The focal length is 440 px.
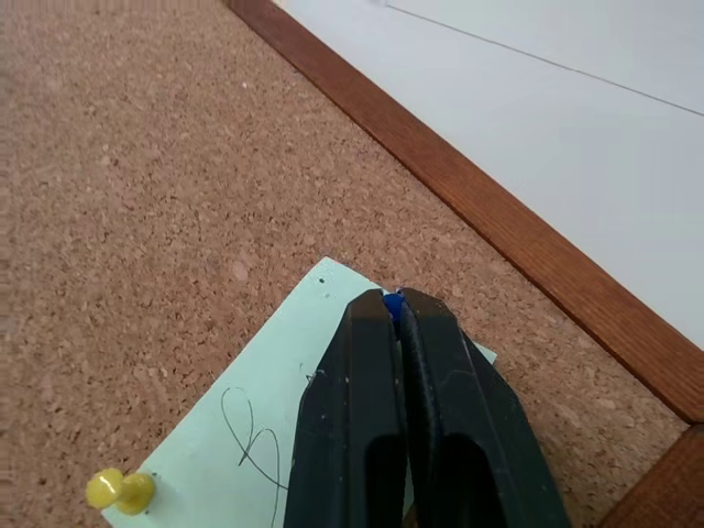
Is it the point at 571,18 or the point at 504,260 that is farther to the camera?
the point at 571,18

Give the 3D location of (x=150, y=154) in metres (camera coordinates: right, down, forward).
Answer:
(-0.065, -0.036, 0.142)

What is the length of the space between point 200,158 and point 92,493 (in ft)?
0.32

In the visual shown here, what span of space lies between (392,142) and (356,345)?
8.9 centimetres

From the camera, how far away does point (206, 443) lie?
9.3 cm

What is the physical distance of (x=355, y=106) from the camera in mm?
153

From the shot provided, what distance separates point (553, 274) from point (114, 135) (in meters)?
0.15

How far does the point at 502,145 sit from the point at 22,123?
0.568ft

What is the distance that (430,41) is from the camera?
0.669ft

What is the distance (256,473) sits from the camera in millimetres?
89

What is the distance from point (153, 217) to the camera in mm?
127

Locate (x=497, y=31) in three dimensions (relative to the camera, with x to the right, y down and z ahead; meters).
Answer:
(0.073, -0.113, 0.209)

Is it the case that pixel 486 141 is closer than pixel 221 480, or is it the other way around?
pixel 221 480

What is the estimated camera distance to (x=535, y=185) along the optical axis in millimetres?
151

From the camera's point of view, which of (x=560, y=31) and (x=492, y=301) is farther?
(x=560, y=31)

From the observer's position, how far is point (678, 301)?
12.5cm

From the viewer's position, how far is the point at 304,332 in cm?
10.7

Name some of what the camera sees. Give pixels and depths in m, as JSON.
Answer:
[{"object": "yellow pushpin", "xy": [120, 490], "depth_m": 0.078}, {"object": "pale mint-green paper note", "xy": [264, 451], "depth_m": 0.092}, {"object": "small blue-headed pushpin", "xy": [391, 304], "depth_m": 0.093}]
